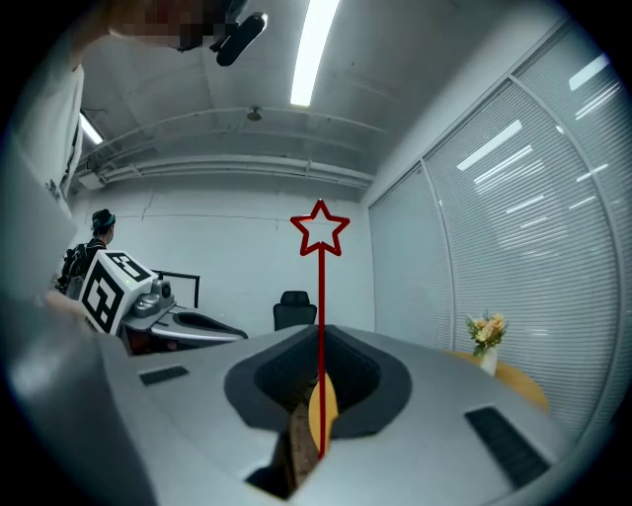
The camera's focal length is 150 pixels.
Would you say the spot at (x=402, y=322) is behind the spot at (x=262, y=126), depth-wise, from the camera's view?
No.
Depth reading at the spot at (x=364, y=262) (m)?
About 2.2 m.
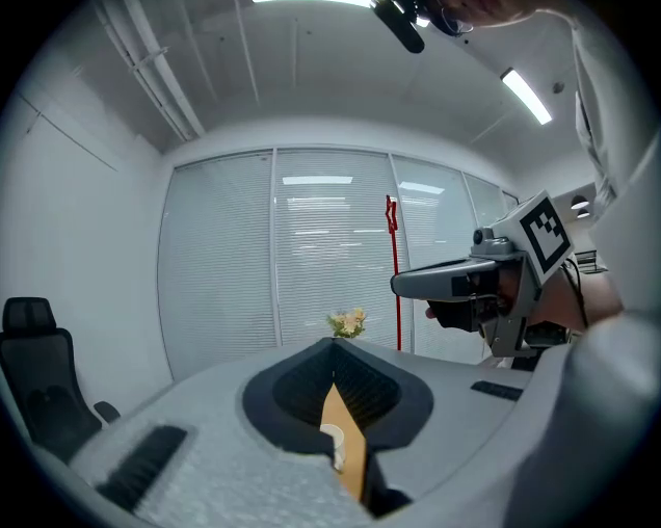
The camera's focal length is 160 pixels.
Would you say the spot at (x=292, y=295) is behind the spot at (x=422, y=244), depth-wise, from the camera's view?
No.
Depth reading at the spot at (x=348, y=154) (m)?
About 1.3 m.
